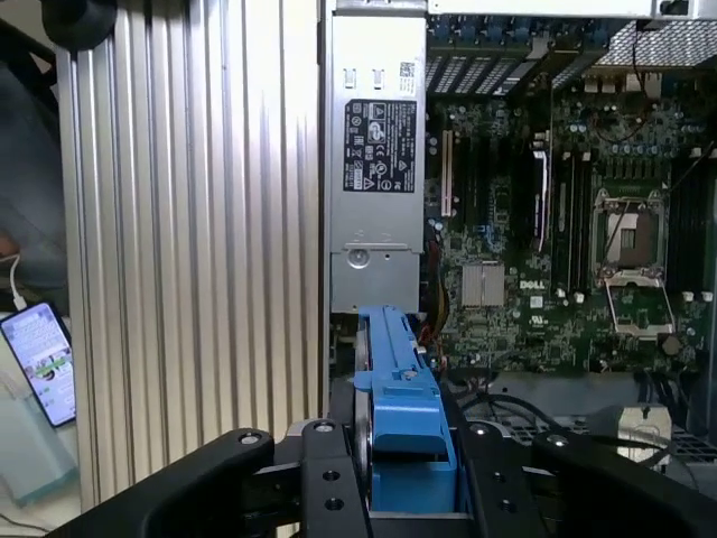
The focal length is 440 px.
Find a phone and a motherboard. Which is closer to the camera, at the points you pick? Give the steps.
Phone: pixel (36, 333), depth ≈ 58.0 cm
Motherboard: pixel (568, 198), depth ≈ 45.4 cm
Depths: 45.4 < 58.0
Answer: motherboard
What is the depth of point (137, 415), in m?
0.486
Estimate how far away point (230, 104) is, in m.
0.471
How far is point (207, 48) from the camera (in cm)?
46.6
